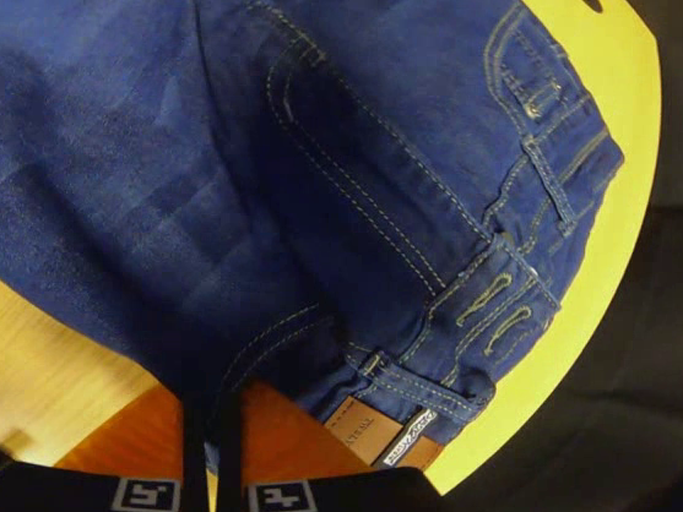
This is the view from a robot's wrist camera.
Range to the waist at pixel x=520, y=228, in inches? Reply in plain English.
Measured from the camera, the waist at pixel x=520, y=228 is 7.2 inches away.
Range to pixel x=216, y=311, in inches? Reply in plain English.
Measured from the camera, pixel x=216, y=311 is 5.1 inches away.
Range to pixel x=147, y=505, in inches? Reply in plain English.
Measured from the camera, pixel x=147, y=505 is 2.4 inches away.
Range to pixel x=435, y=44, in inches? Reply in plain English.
Measured from the camera, pixel x=435, y=44 is 6.1 inches away.
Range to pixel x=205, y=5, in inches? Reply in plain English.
Measured from the camera, pixel x=205, y=5 is 4.8 inches away.
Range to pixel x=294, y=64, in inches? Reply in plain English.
Measured from the camera, pixel x=294, y=64 is 5.5 inches away.
